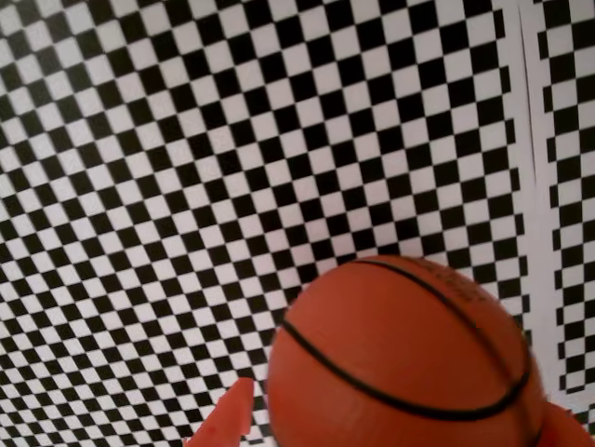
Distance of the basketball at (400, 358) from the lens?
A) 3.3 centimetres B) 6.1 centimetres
B

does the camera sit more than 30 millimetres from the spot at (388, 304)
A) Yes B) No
A

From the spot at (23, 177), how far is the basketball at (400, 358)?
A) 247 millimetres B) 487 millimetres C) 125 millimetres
C

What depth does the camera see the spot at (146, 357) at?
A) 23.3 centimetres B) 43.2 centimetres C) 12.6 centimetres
C

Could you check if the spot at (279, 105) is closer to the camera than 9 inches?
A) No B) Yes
B

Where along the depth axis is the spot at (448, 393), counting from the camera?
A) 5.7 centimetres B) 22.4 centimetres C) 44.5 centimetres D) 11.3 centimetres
A

